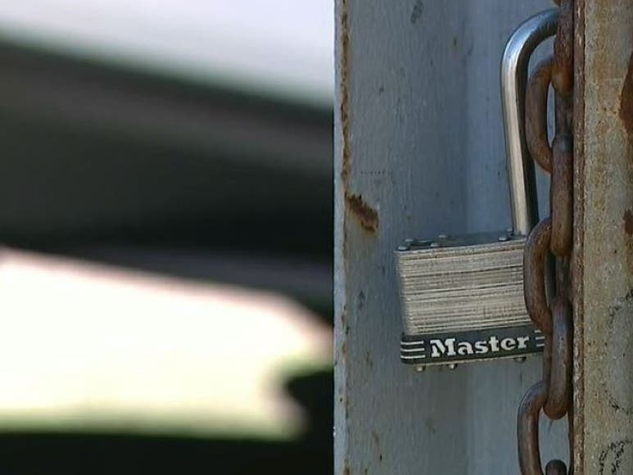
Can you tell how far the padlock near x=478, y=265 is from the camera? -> 48.4 cm.
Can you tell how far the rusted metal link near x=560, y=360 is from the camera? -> 44.3 cm.
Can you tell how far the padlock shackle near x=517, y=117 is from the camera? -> 48.6 cm.
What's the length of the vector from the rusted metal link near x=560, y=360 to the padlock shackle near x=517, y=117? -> 7.2 cm.
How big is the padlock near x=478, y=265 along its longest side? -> 9.2 cm.
